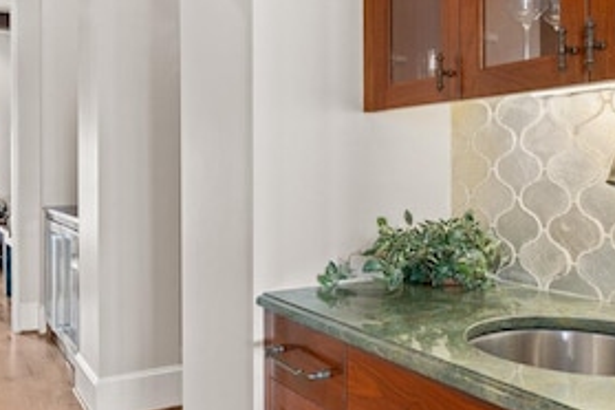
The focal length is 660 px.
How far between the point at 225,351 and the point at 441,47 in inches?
40.4

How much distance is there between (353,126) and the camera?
1836 mm

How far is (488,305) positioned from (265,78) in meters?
0.79

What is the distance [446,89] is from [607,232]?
0.50m

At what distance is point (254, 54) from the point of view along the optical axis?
169cm

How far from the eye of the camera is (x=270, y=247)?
1722 millimetres

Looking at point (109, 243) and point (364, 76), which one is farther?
point (109, 243)

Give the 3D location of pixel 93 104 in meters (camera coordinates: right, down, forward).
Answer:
(-1.10, -0.52, 3.41)

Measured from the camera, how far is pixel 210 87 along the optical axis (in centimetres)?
194

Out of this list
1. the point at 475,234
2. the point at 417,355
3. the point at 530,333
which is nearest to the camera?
the point at 417,355

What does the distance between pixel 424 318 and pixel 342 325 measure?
175mm

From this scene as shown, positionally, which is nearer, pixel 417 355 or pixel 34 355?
pixel 417 355

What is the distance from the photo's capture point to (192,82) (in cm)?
208

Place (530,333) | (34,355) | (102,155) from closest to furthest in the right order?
(530,333) < (102,155) < (34,355)

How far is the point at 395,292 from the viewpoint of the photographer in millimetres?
1641

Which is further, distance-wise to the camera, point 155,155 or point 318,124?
point 155,155

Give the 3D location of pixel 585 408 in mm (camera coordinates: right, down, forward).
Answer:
(361, 263, 855)

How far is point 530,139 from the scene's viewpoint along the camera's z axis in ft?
5.58

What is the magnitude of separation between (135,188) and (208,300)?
5.08ft

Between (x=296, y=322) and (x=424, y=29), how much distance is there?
2.57ft

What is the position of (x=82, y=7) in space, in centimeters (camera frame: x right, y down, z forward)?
(-125, -110, 366)

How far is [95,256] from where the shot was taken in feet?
11.2

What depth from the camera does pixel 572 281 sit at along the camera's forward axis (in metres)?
1.61
